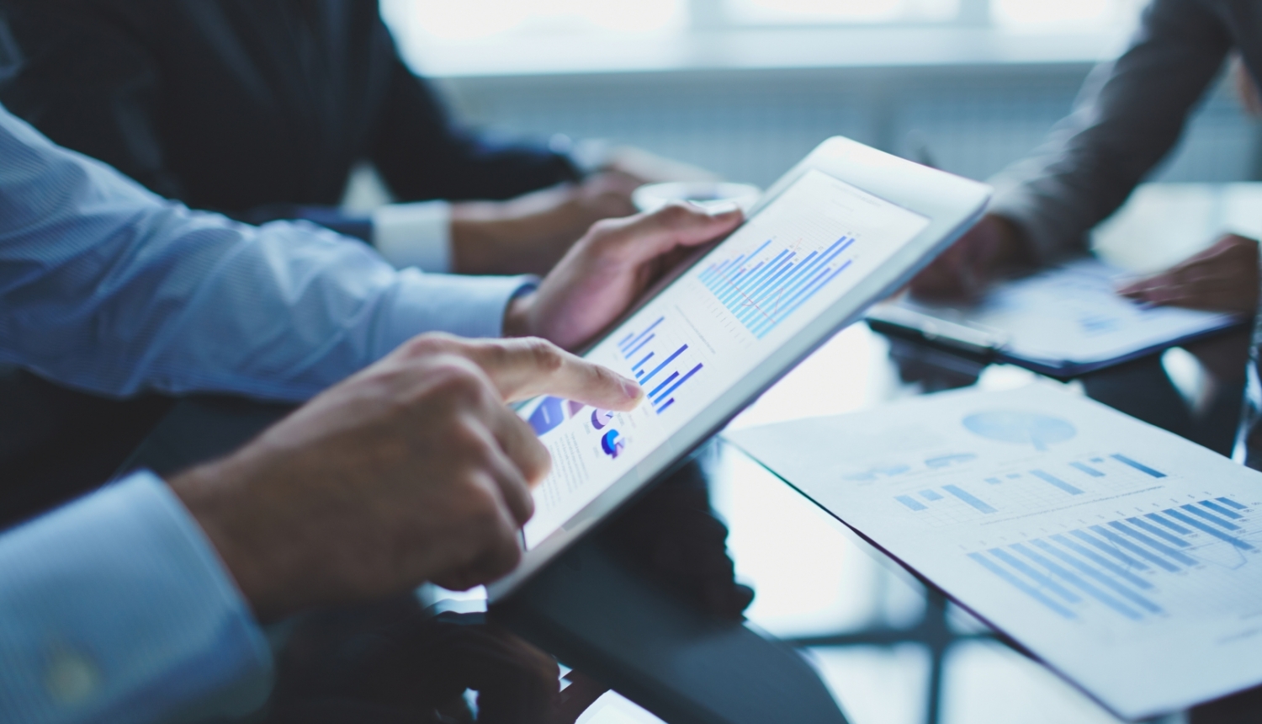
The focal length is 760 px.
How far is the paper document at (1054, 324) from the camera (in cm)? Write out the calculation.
Edges: (866, 315), (1242, 320)
Real span ~ 32.4 cm
Span in the image = sqrt((1242 - 866)**2 + (320 - 315)**2) = 376 px
Depth = focal length * real span / span in the image = 760 * 32.4 / 376 = 65.5 cm
